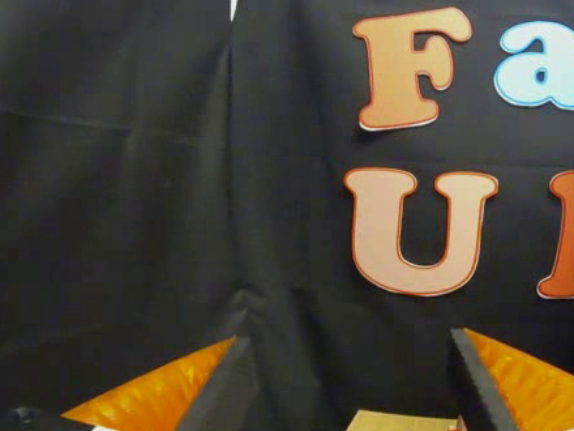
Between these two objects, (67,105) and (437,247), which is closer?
(67,105)

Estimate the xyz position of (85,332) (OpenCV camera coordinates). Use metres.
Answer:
(-0.343, 0.234, 0.626)

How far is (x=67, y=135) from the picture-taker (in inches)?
23.02

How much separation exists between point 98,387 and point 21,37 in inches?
25.41

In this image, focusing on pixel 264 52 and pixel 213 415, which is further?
pixel 264 52

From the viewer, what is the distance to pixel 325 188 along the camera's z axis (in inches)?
38.54

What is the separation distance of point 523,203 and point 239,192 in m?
0.659

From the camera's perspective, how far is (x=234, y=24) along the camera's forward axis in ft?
3.257

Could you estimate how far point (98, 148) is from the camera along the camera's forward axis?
653mm

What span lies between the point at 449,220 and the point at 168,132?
2.072ft

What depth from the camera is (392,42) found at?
88.7 cm

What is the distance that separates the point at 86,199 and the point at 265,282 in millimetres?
531

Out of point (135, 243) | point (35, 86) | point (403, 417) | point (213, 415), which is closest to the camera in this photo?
point (213, 415)

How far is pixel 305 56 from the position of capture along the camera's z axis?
38.20 inches

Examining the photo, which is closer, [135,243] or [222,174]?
[135,243]

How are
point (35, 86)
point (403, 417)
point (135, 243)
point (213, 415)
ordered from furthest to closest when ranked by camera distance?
point (403, 417), point (135, 243), point (35, 86), point (213, 415)

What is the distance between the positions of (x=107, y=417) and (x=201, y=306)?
0.872m

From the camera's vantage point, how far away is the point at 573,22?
2.332 ft

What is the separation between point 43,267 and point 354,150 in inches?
27.58

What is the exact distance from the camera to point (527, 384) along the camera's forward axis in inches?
3.98

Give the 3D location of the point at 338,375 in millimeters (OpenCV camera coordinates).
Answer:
(120, 490, 1040)

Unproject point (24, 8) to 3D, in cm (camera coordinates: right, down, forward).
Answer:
(-40.3, -31.0, 44.9)

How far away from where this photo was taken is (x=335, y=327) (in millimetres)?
1011
